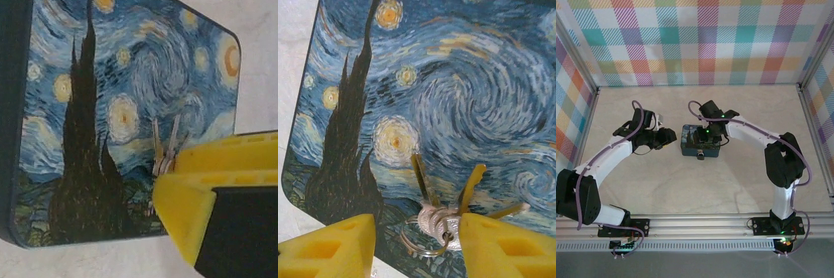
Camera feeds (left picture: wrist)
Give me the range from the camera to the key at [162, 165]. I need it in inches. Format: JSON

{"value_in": 8.7}

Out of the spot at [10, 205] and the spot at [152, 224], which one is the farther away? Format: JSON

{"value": "spot at [152, 224]"}

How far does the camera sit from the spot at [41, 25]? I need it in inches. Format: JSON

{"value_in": 6.0}

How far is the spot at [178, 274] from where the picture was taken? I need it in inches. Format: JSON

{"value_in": 15.3}

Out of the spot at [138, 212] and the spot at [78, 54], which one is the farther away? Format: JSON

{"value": "spot at [138, 212]"}

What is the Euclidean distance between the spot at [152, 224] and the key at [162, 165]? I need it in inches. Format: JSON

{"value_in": 1.3}

